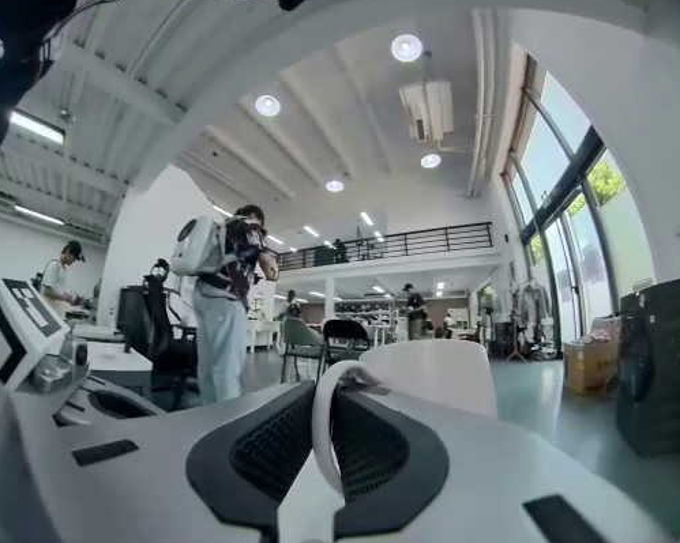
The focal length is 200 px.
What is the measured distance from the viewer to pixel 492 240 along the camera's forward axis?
5.124 metres

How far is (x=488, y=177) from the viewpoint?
4725 mm

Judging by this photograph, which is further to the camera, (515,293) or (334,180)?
(334,180)

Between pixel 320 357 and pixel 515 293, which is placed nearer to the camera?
pixel 320 357

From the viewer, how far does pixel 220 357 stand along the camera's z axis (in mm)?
1039

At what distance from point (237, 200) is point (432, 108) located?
703.4cm

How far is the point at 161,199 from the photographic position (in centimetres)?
262.1

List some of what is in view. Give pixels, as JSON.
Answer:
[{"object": "handle", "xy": [319, 437]}]

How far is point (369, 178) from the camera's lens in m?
6.710

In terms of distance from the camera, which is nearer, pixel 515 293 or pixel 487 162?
pixel 515 293

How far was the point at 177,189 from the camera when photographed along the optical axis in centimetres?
302.5

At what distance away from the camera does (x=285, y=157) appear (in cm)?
579.9

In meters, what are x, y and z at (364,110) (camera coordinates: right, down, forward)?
(0.639, -3.851, 4.262)

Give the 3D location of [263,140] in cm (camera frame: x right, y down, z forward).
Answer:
(-211.8, -378.1, 512.7)

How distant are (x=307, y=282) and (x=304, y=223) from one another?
2179 millimetres

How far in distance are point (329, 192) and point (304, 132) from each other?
243.3 centimetres

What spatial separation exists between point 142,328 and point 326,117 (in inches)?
220.10

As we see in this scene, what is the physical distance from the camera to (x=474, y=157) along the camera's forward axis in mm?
4262
